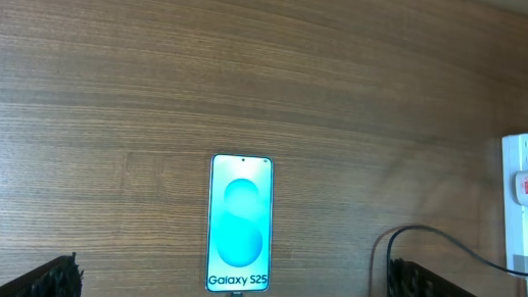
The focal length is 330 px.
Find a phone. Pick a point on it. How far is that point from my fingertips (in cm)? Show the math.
Where the fingertips would meet: at (237, 276), depth ≈ 9.5 cm
Phone: at (238, 259), depth ≈ 35.5 cm
Ahead = object depth - fingertip depth = 35.5 - 9.5 = 26.0 cm
Right of the fingertips ≈ -0.2 cm
Down from the fingertips ≈ 7.4 cm
Straight-line distance = √(ahead² + right² + down²) = √(26.0² + (-0.2)² + 7.4²) = 27.0 cm
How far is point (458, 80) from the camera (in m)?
0.49
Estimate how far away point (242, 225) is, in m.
0.36
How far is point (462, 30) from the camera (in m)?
0.51
